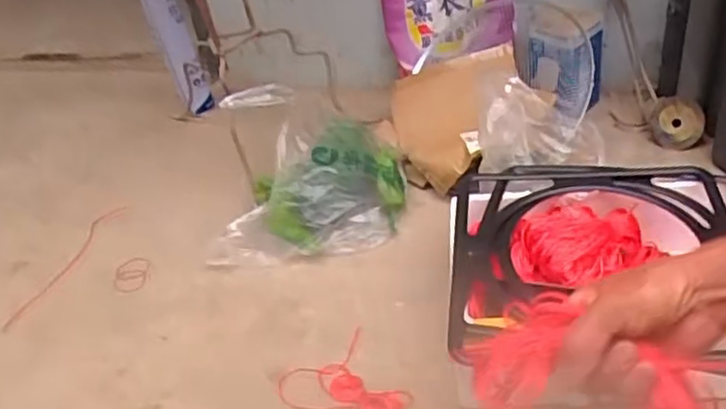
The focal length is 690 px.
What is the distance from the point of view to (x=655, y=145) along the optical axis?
119.4cm

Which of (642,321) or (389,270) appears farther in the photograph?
(389,270)

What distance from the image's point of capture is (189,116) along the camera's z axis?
1559 mm

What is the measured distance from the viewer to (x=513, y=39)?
4.299 feet

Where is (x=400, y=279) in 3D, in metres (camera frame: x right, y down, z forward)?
(0.062, 0.119, 1.083)

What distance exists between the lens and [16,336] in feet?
3.535

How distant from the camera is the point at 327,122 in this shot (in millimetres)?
1178

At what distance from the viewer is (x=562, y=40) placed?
1.233 m

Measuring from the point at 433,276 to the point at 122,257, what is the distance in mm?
516

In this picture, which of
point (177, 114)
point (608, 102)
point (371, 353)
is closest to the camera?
point (371, 353)

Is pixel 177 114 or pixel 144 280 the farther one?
pixel 177 114

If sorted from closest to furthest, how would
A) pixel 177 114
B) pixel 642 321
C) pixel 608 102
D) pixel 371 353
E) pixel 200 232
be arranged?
pixel 642 321
pixel 371 353
pixel 200 232
pixel 608 102
pixel 177 114

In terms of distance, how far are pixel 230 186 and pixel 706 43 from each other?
0.894 m

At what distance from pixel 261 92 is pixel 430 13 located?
397 millimetres

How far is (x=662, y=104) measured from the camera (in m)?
1.202

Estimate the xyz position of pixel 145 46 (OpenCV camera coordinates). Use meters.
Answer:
(-0.594, -0.437, 1.987)

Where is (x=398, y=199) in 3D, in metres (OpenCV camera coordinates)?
(0.062, -0.008, 1.149)

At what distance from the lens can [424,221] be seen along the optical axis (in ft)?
3.768

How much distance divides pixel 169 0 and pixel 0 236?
54.3 cm

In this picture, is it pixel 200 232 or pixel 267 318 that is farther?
pixel 200 232

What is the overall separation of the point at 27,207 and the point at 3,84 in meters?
0.607

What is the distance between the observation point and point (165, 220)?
1.271 metres

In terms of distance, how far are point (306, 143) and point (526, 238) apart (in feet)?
1.438
